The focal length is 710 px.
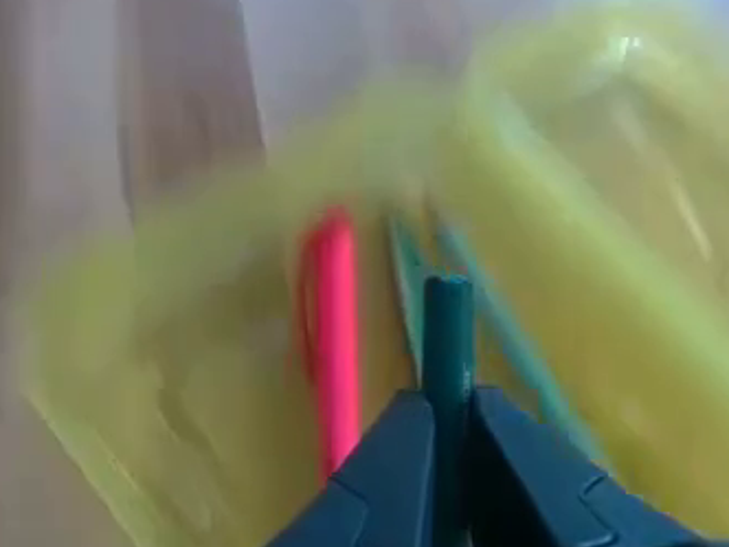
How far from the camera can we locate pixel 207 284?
0.20m

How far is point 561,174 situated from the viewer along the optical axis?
24.4 centimetres

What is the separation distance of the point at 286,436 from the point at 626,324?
0.370 ft

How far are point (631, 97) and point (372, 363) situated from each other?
154 mm

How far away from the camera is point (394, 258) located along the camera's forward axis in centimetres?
21.4

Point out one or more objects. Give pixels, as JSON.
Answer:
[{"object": "thin green pen", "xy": [444, 337]}]

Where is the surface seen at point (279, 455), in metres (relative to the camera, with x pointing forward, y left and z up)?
(0.180, 0.021, -0.047)

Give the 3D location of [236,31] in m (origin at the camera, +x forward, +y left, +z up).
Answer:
(0.243, 0.043, 0.081)

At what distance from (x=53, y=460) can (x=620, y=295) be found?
0.17 m

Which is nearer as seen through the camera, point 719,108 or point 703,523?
point 703,523

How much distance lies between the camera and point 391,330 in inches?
7.99

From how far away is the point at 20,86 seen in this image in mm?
215

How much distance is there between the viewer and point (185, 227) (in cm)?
20.4

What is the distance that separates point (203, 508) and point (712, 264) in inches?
7.21

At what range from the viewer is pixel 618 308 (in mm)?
223

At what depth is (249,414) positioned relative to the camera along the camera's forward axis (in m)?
0.18

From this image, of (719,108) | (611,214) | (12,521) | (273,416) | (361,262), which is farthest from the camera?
(719,108)

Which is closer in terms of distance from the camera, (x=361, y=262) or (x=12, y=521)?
(x=12, y=521)
